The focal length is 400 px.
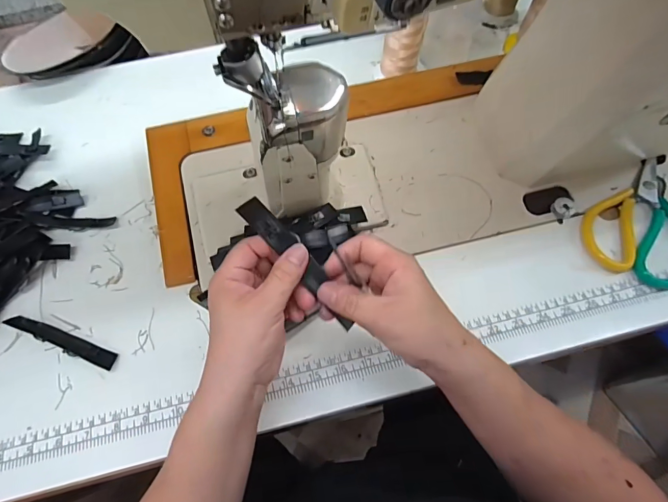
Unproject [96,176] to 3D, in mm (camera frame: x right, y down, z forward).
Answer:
(-294, -92, 472)

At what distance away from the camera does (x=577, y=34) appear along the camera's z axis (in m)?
0.34

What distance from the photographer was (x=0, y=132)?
1.619ft

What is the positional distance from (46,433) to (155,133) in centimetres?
33.1

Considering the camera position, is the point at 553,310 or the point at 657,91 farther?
the point at 553,310

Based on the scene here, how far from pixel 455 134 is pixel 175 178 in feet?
1.08

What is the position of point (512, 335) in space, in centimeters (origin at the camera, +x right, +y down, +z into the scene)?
(16.9, 8.0, 39.4)

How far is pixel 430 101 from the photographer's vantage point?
494 mm

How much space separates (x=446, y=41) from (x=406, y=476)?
0.58 m

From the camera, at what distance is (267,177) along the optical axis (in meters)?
0.33

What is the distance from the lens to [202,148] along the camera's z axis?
0.46m

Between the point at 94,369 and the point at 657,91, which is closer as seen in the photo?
the point at 657,91

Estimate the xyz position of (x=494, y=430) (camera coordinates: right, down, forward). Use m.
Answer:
(0.117, 0.132, 0.304)

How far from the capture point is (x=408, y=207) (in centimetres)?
44.8

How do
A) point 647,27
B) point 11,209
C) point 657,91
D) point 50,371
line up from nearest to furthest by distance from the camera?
point 647,27, point 657,91, point 50,371, point 11,209

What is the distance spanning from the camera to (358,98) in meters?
0.51

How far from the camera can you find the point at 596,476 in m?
0.29

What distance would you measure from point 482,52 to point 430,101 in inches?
5.56

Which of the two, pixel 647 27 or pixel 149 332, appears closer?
pixel 647 27

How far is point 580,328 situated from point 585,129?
0.602 ft

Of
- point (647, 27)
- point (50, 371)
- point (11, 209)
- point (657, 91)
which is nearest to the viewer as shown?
point (647, 27)

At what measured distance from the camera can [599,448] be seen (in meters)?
0.30

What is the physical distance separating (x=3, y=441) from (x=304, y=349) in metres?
0.28
